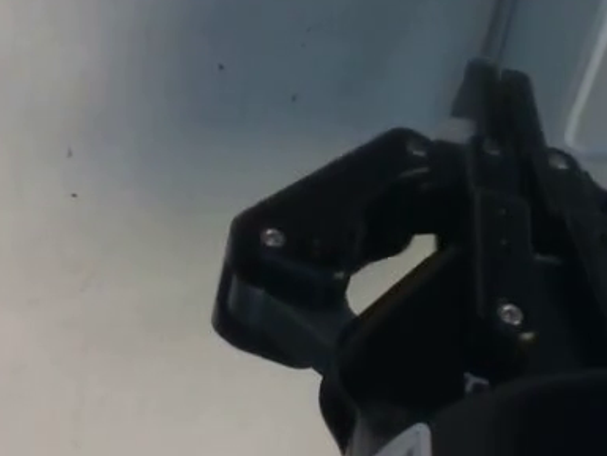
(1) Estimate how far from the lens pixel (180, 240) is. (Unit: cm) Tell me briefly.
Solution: Looks like 55.1 cm.
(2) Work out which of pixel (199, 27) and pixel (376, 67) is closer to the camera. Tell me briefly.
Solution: That would be pixel (199, 27).
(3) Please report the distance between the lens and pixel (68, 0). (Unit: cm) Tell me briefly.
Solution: I'd estimate 42.7 cm.
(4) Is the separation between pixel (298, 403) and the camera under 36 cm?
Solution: No
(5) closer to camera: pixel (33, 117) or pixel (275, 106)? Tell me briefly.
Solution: Pixel (33, 117) is nearer.
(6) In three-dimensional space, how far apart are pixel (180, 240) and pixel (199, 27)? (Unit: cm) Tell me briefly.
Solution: About 13.2 cm.
